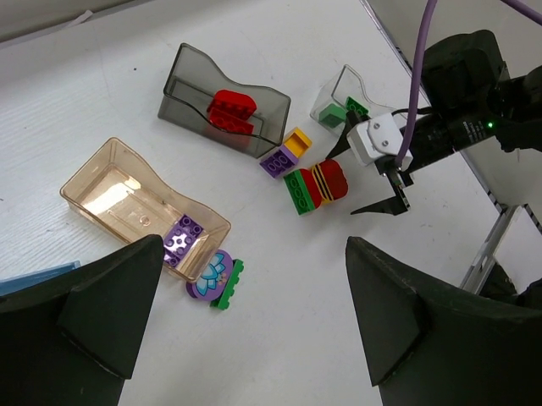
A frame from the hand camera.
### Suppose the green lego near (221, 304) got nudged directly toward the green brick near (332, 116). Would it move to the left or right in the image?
right

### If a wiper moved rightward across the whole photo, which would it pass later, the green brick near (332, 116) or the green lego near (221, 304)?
the green brick

